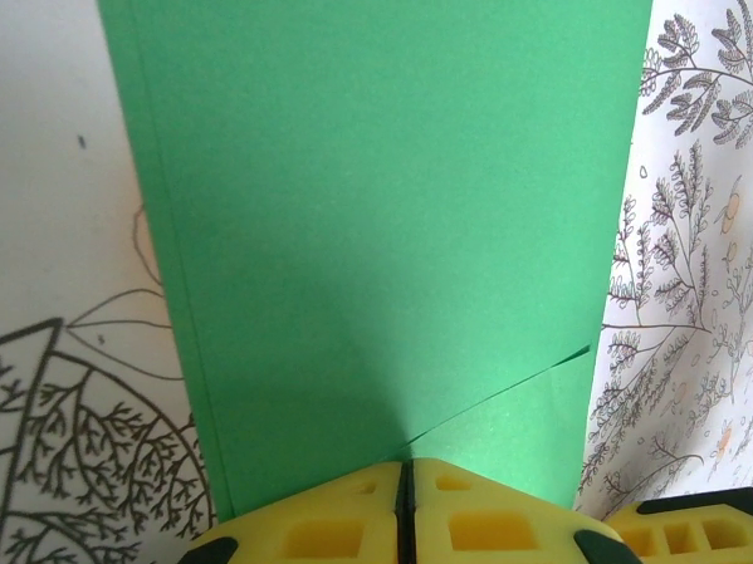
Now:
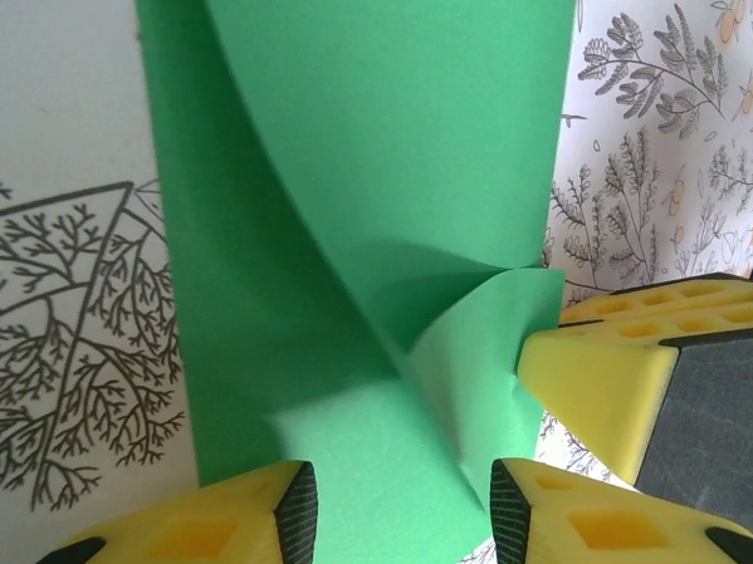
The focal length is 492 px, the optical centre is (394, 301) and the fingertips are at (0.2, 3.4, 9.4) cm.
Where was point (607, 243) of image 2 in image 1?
[653, 276]
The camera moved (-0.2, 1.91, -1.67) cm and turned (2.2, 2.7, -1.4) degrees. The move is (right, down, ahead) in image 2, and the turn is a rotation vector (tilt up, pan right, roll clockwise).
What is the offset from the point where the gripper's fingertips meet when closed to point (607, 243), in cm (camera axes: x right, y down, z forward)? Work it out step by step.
In image 1: (653, 276)
Lens distortion: small
Without the rotation = (653, 276) rotated by (-2.2, -2.7, 1.4) degrees = (624, 301)
Disparity in y = 301 − 243 = 58 px
Pixels from centre = 301 − 301 = 0 px
Depth = (focal length × move down − pixels from centre × move ahead) ÷ disparity = (492 × 1.91 − 0 × (-1.67)) ÷ 58 = (939.72 − 0) ÷ 58 = 939.72 ÷ 58 = 16.2 cm
Right of the camera = (x − centre x) × depth ÷ focal length = (607 − 394) × 16.2 ÷ 492 = 7.0 cm
Down from the camera = (y − centre y) × depth ÷ focal length = (243 − 301) × 16.2 ÷ 492 = -1.9 cm
Offset = (right, down, depth) − fingertips = (7.0, -1.9, 16.2) − (0.2, 3.4, 9.4) = (6.8, -5.3, 6.8) cm
Is that point where the fingertips would close? no
